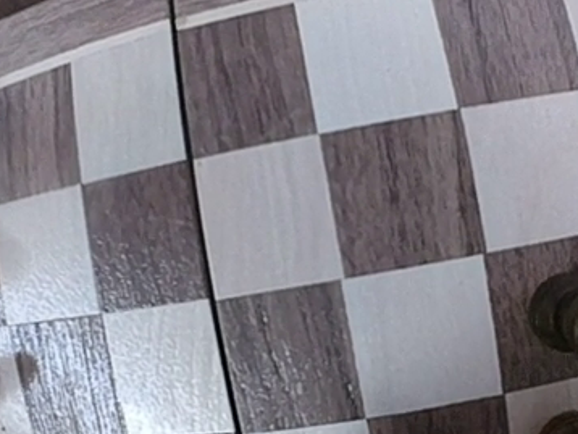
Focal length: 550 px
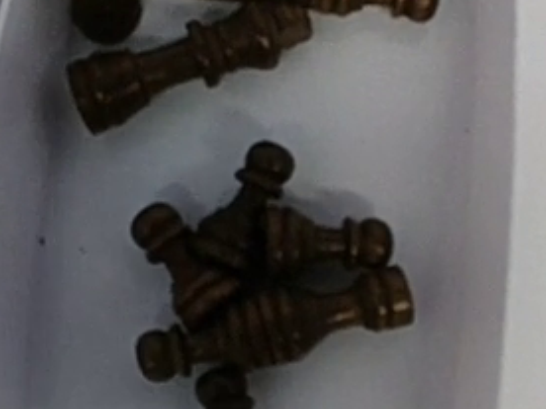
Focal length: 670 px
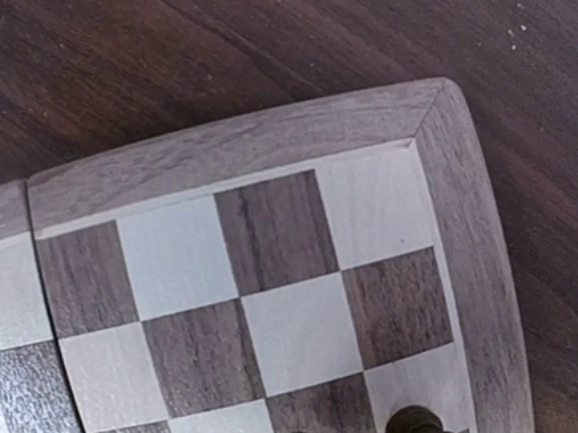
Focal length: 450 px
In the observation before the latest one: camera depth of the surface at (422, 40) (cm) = 16
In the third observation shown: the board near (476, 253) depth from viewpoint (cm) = 13
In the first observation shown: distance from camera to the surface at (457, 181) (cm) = 11
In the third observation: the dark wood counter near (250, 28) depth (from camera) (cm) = 16
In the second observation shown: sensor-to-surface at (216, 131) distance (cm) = 15
